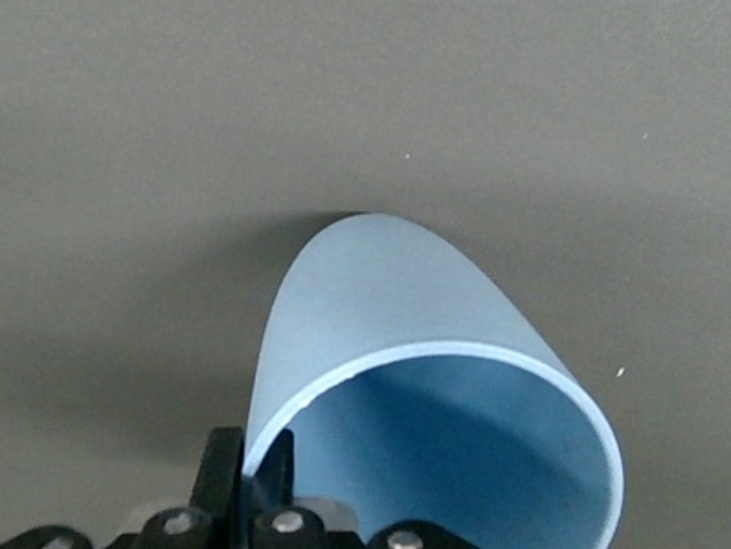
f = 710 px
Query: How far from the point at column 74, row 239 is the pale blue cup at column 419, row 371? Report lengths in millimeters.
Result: 120 mm
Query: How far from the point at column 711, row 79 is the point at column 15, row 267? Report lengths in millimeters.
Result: 235 mm
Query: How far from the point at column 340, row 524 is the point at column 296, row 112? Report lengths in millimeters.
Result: 130 mm
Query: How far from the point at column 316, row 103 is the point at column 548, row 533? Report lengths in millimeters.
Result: 136 mm
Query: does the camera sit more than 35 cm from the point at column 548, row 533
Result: nope
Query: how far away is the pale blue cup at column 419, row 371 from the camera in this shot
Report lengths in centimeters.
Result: 23.4 cm
